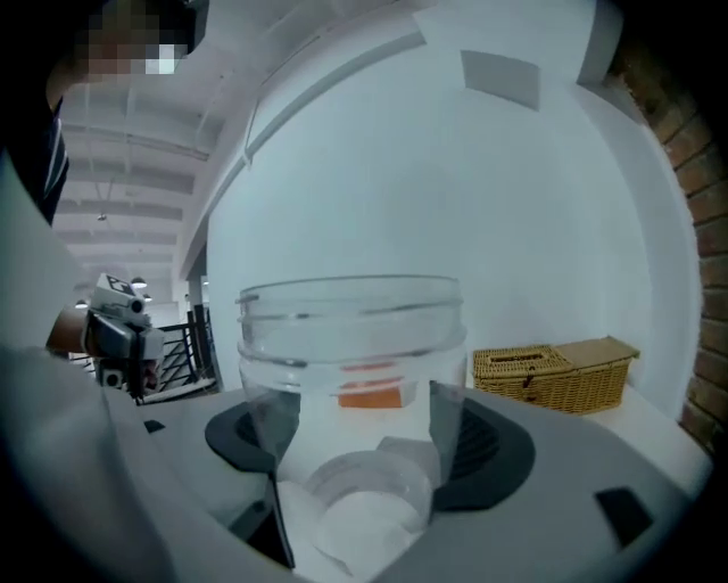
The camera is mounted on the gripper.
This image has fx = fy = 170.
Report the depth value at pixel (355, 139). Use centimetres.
48.7 centimetres from the camera.

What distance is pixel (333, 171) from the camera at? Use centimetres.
Its depth is about 53.6 centimetres.

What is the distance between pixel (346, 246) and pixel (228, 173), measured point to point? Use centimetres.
Looks like 138.5 centimetres.

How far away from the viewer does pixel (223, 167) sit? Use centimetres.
The camera is 107.0 centimetres from pixel (223, 167).

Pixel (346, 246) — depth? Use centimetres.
It's 52.3 centimetres away.

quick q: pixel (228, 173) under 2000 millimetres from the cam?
Yes.

